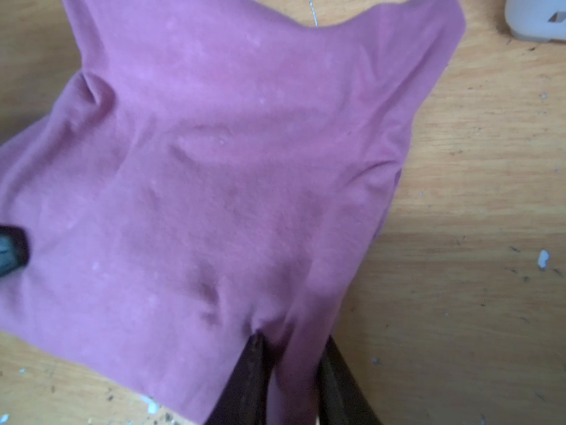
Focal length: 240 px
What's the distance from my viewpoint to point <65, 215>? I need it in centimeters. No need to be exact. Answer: 12
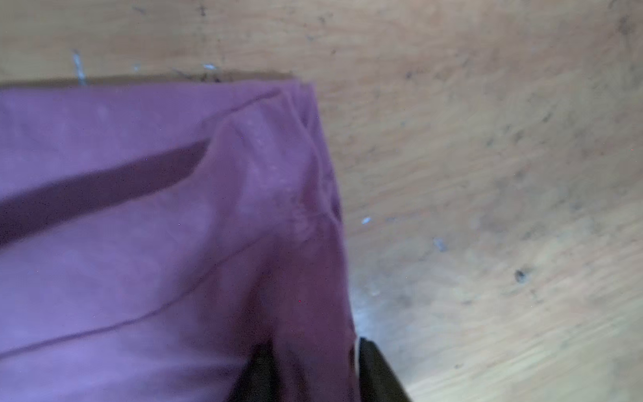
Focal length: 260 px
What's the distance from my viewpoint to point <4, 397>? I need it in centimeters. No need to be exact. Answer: 7
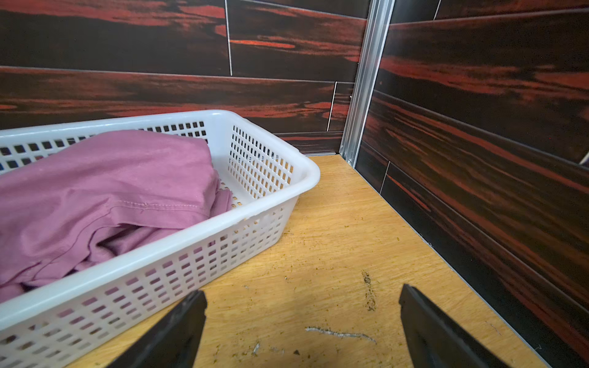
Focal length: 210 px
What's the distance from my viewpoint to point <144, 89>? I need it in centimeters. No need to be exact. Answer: 36
